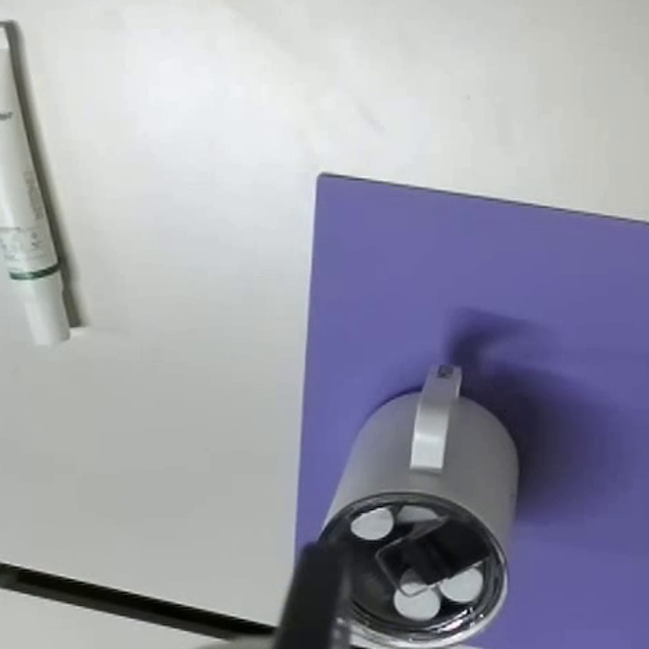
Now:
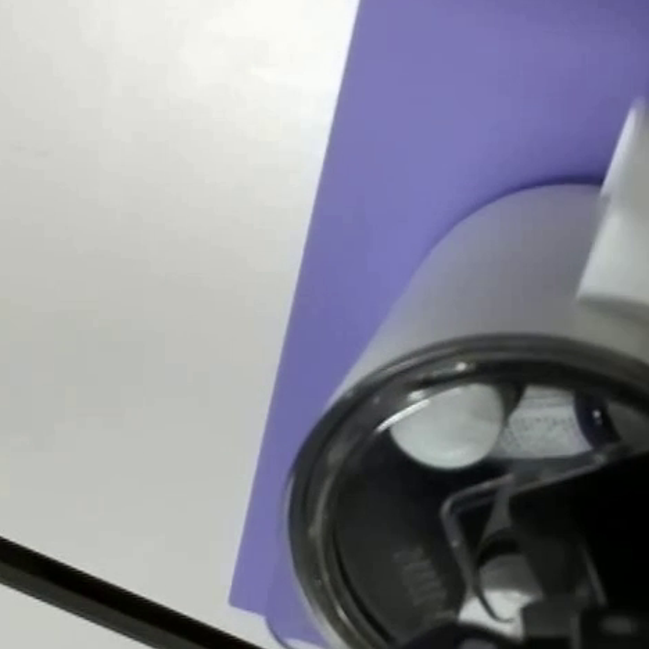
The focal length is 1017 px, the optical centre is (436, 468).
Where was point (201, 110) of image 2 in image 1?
[241, 378]
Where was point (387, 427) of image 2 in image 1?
[350, 527]
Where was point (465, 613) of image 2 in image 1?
[396, 596]
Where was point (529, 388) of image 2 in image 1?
[400, 504]
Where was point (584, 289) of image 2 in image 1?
[412, 464]
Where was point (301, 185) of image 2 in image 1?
[294, 404]
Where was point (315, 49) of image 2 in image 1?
[290, 346]
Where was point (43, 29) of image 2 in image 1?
[160, 355]
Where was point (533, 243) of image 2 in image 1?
[398, 436]
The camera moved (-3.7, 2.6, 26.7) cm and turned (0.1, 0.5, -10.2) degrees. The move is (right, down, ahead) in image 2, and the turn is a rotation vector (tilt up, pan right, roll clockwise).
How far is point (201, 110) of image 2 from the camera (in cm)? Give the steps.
Same point in image 1: (241, 378)
Lens distortion: small
Corrected for the turn = (241, 378) rotated by (-0.1, -0.5, 10.2) degrees = (251, 346)
Disparity in y = 346 - 110 = 236 px
Pixels from centre = 346 - 468 = -122 px
Depth = (focal length · move down - pixels from centre · move ahead) / disparity = (1017 · 2.6 - (-122) · 26.7) / 236 = (2644.2 - (-3257.4)) / 236 = 5901.6 / 236 = 25.0 cm
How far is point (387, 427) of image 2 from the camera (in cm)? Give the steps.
Same point in image 1: (350, 527)
Lens distortion: small
Corrected for the turn = (350, 527) rotated by (-0.1, -0.5, 10.2) degrees = (332, 512)
Disparity in y = 512 - 427 = 85 px
Pixels from centre = 512 - 468 = 44 px
Depth = (focal length · move down - pixels from centre · move ahead) / disparity = (1017 · 2.6 - 44 · 26.7) / 85 = (2644.2 - 1174.8) / 85 = 1469.4 / 85 = 17.3 cm
